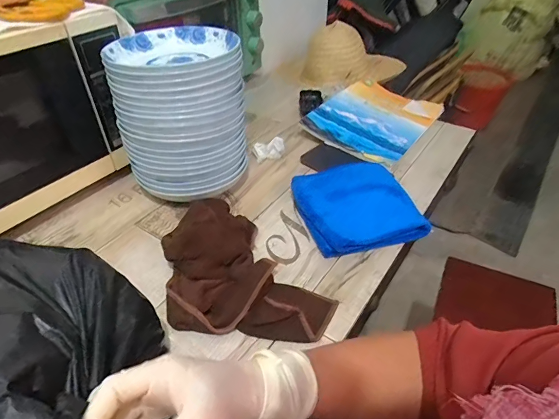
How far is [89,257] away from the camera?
1.201 feet

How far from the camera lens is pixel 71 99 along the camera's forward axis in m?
0.596

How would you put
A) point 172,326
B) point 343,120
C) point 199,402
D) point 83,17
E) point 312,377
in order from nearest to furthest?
1. point 199,402
2. point 312,377
3. point 172,326
4. point 83,17
5. point 343,120

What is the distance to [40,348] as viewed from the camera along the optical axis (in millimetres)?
277

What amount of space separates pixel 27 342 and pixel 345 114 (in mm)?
690

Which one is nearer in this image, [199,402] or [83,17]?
[199,402]

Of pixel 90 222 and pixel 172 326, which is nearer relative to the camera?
pixel 172 326

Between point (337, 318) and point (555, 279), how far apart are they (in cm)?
143.8

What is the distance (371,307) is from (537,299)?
62.9 centimetres

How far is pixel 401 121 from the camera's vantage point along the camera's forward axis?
849 millimetres

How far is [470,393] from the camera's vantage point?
0.361m

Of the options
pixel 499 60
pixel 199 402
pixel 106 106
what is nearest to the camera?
pixel 199 402

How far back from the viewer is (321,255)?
1.809 ft

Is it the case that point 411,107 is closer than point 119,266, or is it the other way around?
point 119,266

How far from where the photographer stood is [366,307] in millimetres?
492

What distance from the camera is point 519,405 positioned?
9.39 inches

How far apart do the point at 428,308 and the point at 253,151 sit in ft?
3.337

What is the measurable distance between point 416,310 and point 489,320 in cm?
44.5

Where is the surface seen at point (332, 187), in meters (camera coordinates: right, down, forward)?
(0.086, -0.036, 0.627)

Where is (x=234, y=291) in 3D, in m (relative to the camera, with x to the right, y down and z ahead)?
(-0.056, 0.102, 0.482)

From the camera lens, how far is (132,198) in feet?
2.156

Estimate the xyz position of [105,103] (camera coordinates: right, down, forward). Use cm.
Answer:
(-27.2, -16.5, 60.0)

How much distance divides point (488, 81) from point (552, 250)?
3.298ft
